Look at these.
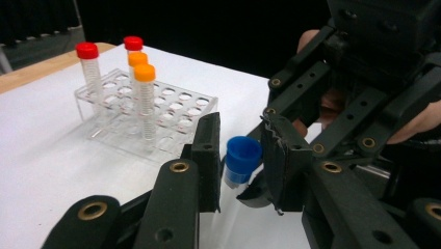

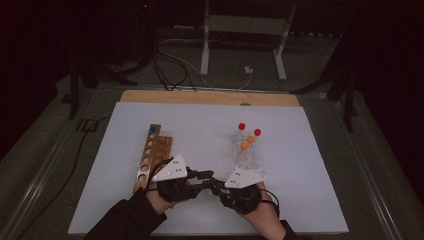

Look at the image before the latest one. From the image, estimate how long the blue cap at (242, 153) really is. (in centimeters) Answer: 2.5 cm
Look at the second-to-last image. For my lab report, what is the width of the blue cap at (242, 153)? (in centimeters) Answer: 1.7 cm
